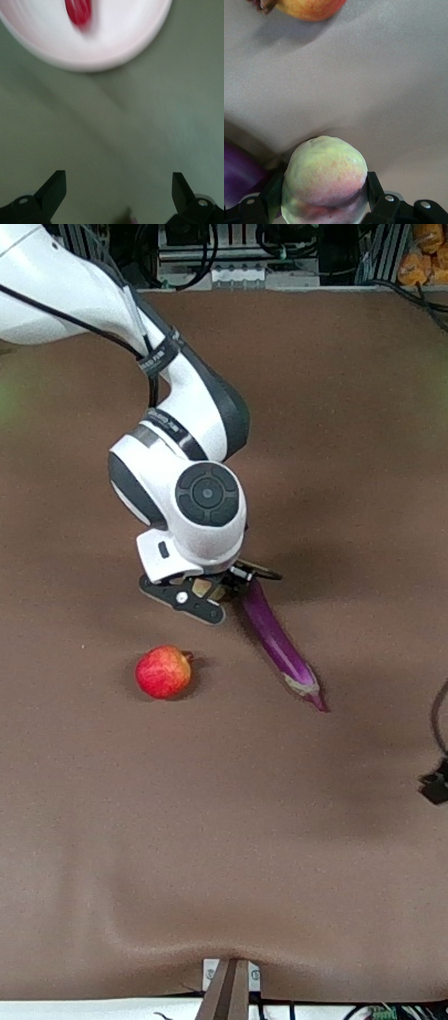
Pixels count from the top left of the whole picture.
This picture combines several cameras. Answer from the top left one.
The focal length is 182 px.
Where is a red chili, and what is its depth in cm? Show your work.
Location: (78, 11)
Endpoints: (68, 15), (91, 15)
Size in pixels = 91 − 68 = 23 px
Actual size ≈ 2.4 cm
Depth = focal length × actual size / size in pixels = 182 × 2.4 / 23 = 19.0 cm
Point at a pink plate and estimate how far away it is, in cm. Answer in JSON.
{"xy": [120, 42], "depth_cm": 21.3}
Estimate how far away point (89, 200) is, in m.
0.292
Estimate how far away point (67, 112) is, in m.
0.252
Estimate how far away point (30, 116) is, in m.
0.253
